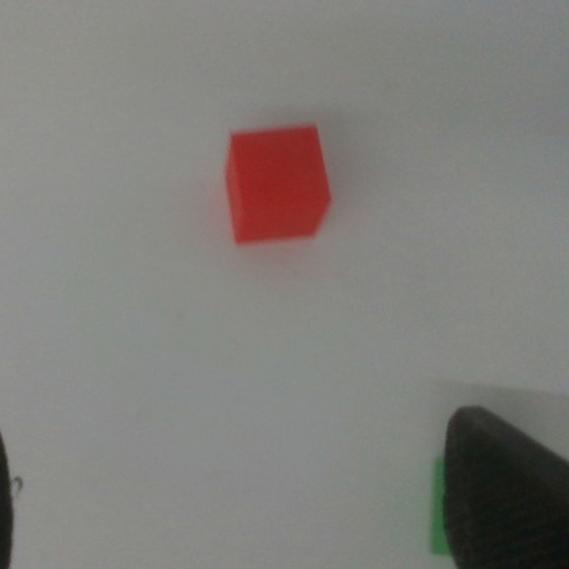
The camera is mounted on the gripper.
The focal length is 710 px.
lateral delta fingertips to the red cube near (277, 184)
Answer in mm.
Something like 33 millimeters to the right.
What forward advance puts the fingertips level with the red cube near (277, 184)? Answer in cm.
27.8 centimeters.
